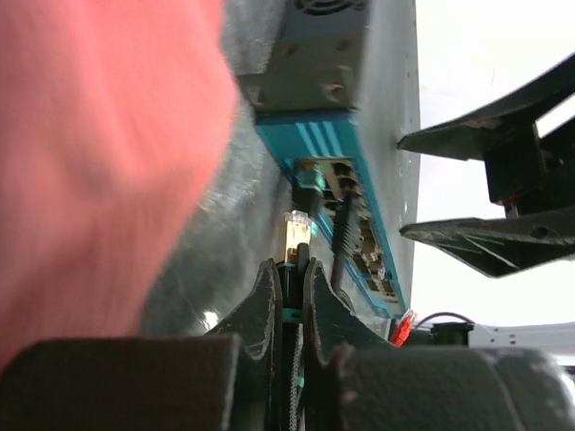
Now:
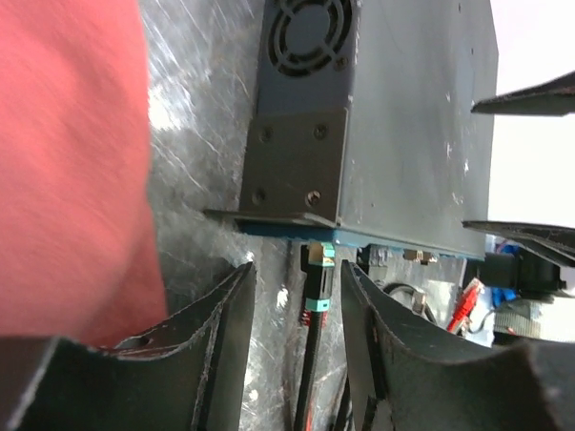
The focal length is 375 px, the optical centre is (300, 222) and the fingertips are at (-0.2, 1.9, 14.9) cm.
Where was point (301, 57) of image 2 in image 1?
[325, 4]
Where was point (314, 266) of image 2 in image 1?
[307, 190]
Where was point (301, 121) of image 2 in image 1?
[324, 39]
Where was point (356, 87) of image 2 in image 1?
[370, 23]
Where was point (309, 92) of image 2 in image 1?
[331, 24]
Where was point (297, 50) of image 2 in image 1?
out of view
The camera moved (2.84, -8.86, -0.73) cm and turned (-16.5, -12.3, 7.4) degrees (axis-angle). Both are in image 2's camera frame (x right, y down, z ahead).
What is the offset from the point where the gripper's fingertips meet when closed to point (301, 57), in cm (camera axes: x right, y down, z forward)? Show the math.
Same point in image 1: (325, 4)
Lens distortion: small
With the camera's turn undone = (325, 4) rotated by (16.5, 12.3, -7.4) degrees = (381, -196)
Disparity in y = -196 - 57 = -253 px
Pixels from centre = -196 - 222 = -418 px
Depth = (focal length * move down - pixels from centre * move ahead) / disparity = (375 * (-8.86) - (-418) * (-0.73)) / (-253) = (-3322.5 - 305.14) / (-253) = -3627.64 / (-253) = 14.3 cm
Right of the camera = (x - centre x) * depth / focal length = (301 - 300) * 14.3 / 375 = 0.0 cm
Down from the camera = (y - centre y) * depth / focal length = (57 - 222) * 14.3 / 375 = -6.3 cm
Offset = (right, down, depth) - fingertips = (0.0, -6.3, 14.3) - (-0.2, 1.9, 14.9) = (0.2, -8.2, -0.6) cm
Would closing now pinch that exact spot? no
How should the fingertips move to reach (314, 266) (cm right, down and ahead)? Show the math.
Same point in image 1: (307, 190)
Lens distortion: small
With the camera's turn undone = (307, 190) rotated by (16.5, 12.3, -7.4) degrees = (381, 66)
Disparity in y = 66 - 266 = -200 px
Pixels from centre = 66 - 222 = -156 px
Depth = (focal length * move down - pixels from centre * move ahead) / disparity = (375 * (-8.86) - (-156) * (-0.73)) / (-200) = (-3322.5 - 113.88) / (-200) = -3436.38 / (-200) = 17.2 cm
Right of the camera = (x - centre x) * depth / focal length = (314 - 300) * 17.2 / 375 = 0.6 cm
Down from the camera = (y - centre y) * depth / focal length = (266 - 222) * 17.2 / 375 = 2.0 cm
Offset = (right, down, depth) - fingertips = (0.6, 2.0, 17.2) - (-0.2, 1.9, 14.9) = (0.8, 0.1, 2.3) cm
Would closing now pinch that exact spot? maybe
